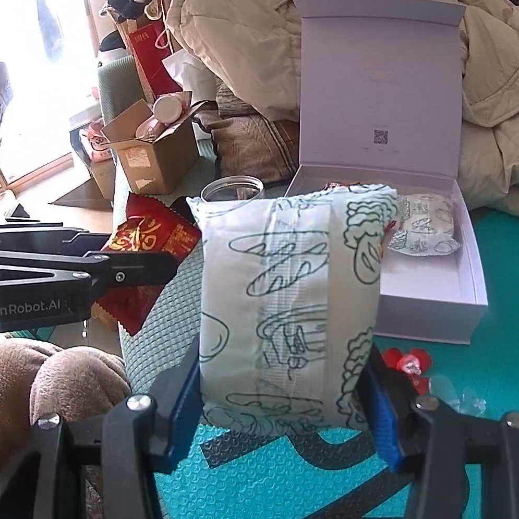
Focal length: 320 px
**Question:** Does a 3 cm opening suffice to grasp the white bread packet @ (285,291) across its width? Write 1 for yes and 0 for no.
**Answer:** 0

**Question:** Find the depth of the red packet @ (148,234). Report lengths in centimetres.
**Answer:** 17.4 cm

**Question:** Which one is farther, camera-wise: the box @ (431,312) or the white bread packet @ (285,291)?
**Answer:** the box

